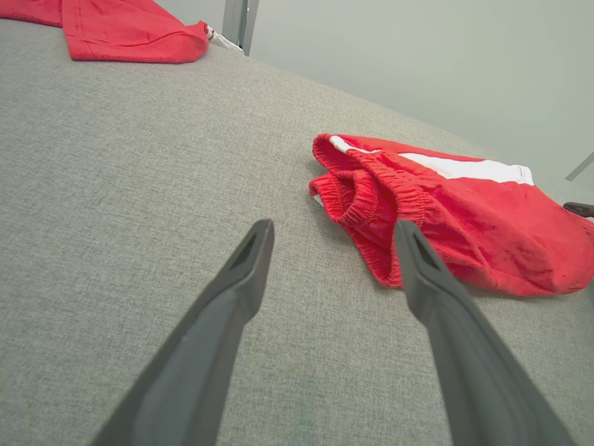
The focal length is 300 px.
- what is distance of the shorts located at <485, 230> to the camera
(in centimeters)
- Estimated at 18.6 cm.
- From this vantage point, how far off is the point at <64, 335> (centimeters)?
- Somewhere near 14.7 cm.
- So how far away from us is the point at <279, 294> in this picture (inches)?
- The point at <279, 294> sits about 7.0 in away.
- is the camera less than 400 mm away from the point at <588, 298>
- yes
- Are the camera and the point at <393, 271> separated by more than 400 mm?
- no
